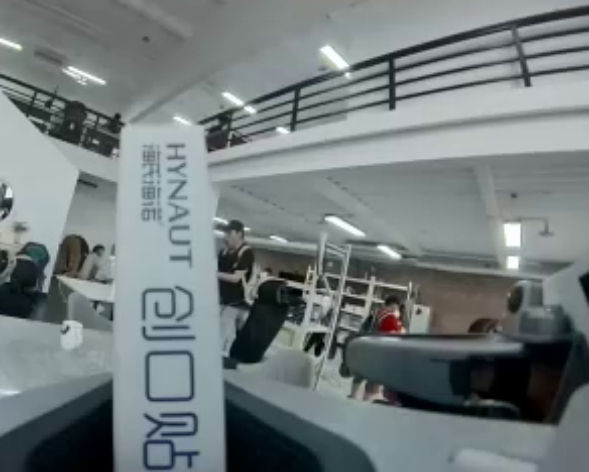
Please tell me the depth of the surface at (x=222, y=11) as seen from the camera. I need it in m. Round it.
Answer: Roughly 5.58 m.
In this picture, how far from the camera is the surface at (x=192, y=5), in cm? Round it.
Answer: Somewhere near 542 cm.
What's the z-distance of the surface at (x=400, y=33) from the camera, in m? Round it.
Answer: That's 5.18 m.
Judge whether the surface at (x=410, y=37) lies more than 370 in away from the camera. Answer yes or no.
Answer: No.
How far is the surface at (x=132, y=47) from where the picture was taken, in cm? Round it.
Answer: Maybe 629 cm.
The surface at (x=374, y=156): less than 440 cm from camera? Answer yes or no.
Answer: Yes.
